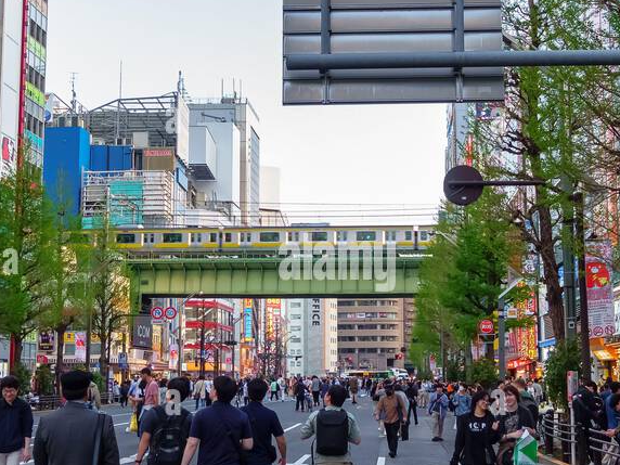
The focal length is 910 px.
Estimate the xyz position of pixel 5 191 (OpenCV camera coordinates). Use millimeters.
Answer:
(-13228, -1721, 40238)

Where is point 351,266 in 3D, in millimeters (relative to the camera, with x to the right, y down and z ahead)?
(2674, 2189, 57388)

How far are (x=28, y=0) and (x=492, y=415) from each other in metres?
69.0

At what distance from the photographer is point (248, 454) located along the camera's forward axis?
8.78 meters

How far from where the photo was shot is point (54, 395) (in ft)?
155

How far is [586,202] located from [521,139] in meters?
2.85

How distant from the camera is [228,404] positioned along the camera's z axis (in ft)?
27.3

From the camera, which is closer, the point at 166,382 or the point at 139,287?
the point at 166,382

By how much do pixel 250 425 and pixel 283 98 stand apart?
324 centimetres

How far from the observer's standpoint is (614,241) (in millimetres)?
19324

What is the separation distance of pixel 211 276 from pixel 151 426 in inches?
1924

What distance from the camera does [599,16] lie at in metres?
15.1

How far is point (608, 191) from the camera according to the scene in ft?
46.1

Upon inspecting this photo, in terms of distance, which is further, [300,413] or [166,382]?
[300,413]

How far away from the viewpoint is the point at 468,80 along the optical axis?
910 cm

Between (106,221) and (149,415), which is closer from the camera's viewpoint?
(149,415)

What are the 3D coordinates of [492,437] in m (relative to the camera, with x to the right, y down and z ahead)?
(2.22, 2.49, 10.76)

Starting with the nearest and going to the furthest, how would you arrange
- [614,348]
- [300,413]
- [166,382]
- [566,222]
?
[166,382]
[566,222]
[614,348]
[300,413]

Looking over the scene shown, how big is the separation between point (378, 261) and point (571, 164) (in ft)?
147

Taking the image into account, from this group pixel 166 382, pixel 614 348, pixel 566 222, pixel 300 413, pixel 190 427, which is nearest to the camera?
pixel 190 427

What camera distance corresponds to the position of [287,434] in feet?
93.2

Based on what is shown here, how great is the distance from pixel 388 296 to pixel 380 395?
36.1m

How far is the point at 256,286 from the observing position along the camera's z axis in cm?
5680
